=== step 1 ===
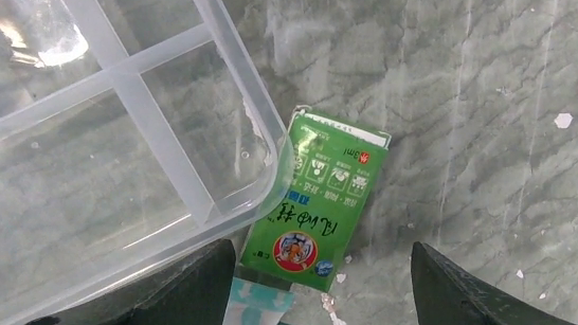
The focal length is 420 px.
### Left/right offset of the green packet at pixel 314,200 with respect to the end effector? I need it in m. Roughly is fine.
Left: 0.01 meters.

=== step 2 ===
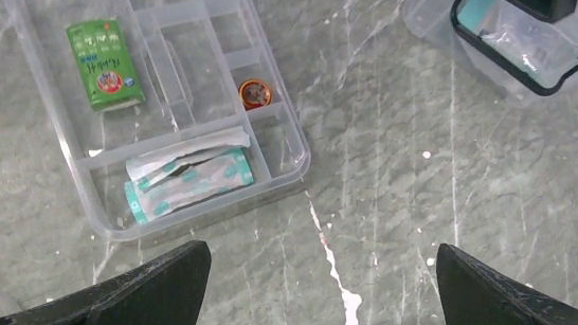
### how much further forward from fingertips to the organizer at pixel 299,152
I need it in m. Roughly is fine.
0.17 meters.

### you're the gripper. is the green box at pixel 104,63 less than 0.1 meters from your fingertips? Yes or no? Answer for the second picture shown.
No.

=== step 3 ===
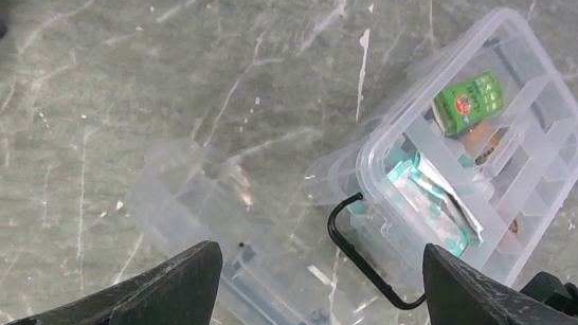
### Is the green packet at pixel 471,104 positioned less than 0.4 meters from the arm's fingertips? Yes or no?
Yes.

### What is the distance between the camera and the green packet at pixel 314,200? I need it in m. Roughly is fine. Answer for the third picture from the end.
0.14 meters.

